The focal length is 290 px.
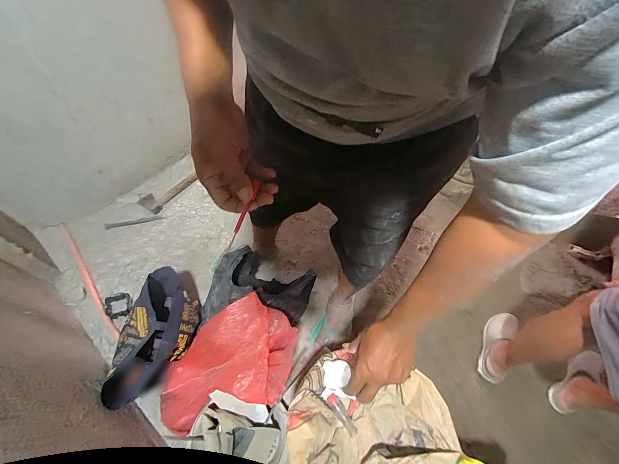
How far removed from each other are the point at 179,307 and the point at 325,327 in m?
0.47

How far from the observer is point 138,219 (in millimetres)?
1236

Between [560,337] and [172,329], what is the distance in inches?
39.93

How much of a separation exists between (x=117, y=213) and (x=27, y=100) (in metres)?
0.52

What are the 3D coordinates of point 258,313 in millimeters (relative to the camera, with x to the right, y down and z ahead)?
(-125, 201, 722)

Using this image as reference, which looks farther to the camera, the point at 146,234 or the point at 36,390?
the point at 146,234

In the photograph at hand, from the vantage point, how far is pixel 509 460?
34.16 inches

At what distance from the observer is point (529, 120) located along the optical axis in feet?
0.60

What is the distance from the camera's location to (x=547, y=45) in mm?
144

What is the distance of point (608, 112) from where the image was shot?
0.16 metres

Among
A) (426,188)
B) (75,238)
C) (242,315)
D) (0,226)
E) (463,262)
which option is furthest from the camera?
(75,238)

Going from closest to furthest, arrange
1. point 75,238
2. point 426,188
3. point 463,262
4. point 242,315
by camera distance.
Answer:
1. point 463,262
2. point 426,188
3. point 242,315
4. point 75,238

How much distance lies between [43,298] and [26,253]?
0.541 feet

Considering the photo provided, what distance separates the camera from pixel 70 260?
1.06m

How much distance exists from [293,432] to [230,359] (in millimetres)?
241

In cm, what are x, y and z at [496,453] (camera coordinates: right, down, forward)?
(55.2, 65.5, 86.4)

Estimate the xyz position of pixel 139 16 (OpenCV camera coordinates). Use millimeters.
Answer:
(-544, -691, 939)

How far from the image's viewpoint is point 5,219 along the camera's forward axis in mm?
925

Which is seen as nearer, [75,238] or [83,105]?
[83,105]

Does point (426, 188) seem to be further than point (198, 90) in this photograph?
Yes

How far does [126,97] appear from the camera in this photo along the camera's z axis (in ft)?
3.34

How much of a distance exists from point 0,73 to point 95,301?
70.1cm

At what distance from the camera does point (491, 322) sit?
41.64 inches
